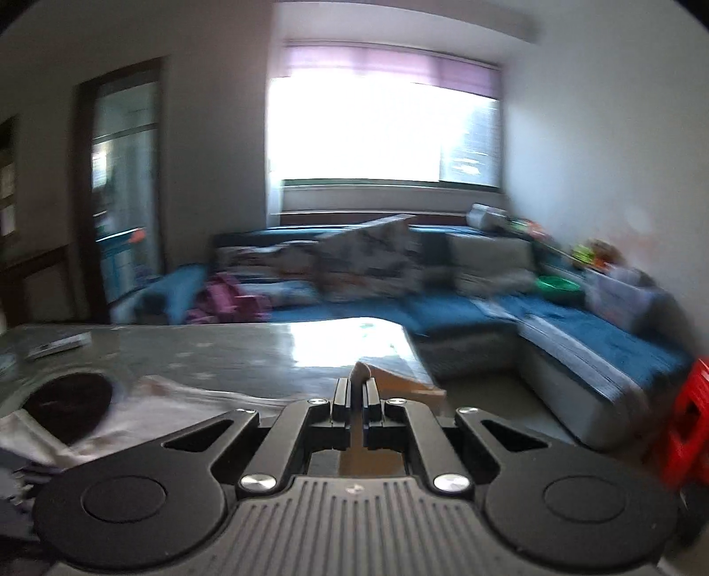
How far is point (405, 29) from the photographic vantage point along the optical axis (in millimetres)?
2052

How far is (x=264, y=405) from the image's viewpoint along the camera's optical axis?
40.6cm

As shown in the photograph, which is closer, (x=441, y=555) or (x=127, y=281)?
(x=441, y=555)

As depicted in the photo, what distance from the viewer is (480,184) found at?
9.335 ft

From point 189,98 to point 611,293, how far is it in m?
2.822

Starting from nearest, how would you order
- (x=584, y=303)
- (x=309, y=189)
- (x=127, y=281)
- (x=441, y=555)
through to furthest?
(x=441, y=555)
(x=584, y=303)
(x=309, y=189)
(x=127, y=281)

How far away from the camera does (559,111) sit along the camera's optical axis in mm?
1795

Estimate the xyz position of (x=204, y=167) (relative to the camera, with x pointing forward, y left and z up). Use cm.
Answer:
(185.1, 97.8, 90.8)

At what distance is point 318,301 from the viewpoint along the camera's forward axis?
179.2cm

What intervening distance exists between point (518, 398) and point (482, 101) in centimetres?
273.2

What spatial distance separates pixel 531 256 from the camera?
2.061 metres

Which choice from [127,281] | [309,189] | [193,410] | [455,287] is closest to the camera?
[193,410]

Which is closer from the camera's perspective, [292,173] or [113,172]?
[292,173]

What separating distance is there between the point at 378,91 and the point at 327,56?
0.571m

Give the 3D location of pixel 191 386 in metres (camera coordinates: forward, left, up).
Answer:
(0.448, 0.248, -0.120)

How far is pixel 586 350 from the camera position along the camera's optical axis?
1.149 m

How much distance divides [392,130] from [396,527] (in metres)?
3.039

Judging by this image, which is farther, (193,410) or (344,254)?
(344,254)

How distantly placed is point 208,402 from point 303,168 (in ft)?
8.561

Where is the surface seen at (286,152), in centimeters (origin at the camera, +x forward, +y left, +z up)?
(257.5, 57.9, 132.7)

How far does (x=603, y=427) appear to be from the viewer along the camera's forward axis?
963 mm

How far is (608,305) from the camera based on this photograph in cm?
139.9

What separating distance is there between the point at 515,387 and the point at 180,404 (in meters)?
1.585
